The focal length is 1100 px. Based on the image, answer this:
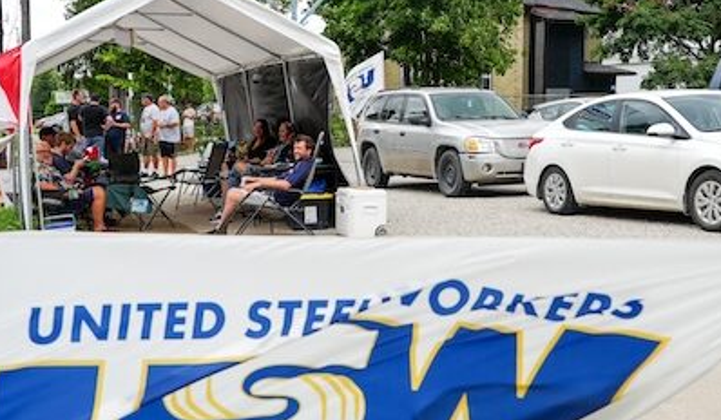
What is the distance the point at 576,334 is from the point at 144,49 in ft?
47.1

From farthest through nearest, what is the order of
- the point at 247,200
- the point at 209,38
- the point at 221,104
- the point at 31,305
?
the point at 221,104 > the point at 209,38 > the point at 247,200 > the point at 31,305

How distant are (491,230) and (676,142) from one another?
2231mm

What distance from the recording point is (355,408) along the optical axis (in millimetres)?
2702

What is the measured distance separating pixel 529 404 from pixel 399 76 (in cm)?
4537

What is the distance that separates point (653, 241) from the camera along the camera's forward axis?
9.61 feet

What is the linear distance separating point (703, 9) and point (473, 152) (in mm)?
20299

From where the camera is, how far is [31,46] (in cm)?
1067

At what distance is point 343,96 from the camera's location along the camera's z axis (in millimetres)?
12259

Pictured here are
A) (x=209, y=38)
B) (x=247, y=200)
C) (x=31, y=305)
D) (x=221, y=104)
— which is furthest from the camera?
(x=221, y=104)

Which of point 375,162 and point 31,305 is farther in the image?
point 375,162

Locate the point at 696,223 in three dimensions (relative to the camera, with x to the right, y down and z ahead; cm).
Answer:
(364, 15, 1222)

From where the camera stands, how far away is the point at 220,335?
2.54 metres

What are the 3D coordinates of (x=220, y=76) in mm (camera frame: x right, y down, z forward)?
(-2345, -2223, 18350)

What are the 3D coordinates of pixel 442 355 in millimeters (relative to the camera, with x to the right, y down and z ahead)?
(205, 364, 2756)

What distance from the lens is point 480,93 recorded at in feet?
60.7

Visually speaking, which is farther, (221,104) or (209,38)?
(221,104)

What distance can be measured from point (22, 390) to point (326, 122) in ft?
38.5

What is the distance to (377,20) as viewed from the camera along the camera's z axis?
35020mm

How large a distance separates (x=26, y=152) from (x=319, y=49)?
3.37 m

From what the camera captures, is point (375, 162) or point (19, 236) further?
point (375, 162)

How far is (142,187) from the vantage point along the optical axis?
13521mm

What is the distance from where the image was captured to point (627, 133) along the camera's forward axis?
1324cm
